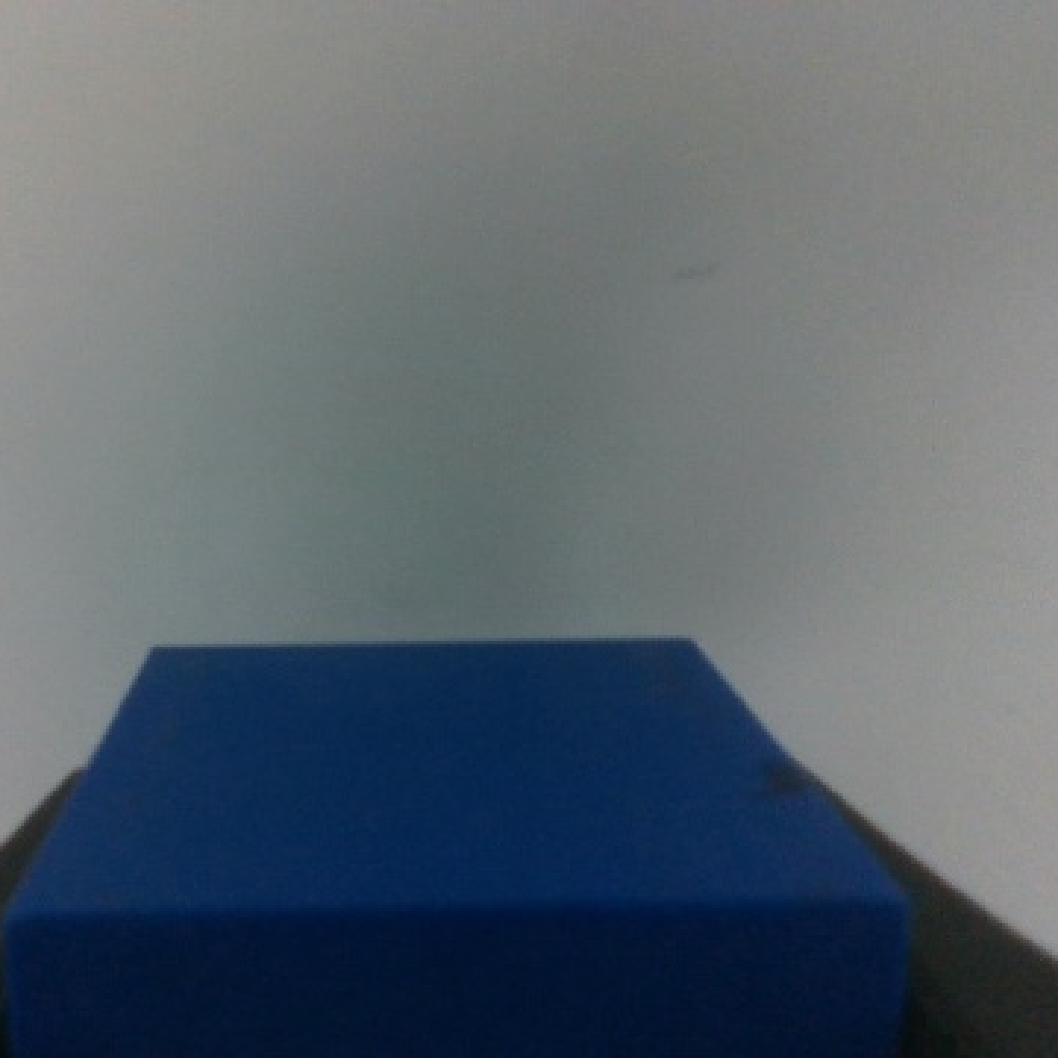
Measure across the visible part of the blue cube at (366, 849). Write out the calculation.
True span: about 5.9 cm
Edge pixels: (42, 849), (868, 849)
Span in the image = 868 - 42 = 826 px
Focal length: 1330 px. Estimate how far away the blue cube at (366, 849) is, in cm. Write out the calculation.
Depth = focal length * true span / span in the image = 1330 * 5.9 / 826 = 9.5 cm
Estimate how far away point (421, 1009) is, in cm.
8.2
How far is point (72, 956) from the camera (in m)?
0.08
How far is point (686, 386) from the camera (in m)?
0.17
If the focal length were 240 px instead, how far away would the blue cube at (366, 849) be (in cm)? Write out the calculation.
Depth = focal length * true span / span in the image = 240 * 5.9 / 826 = 1.7 cm
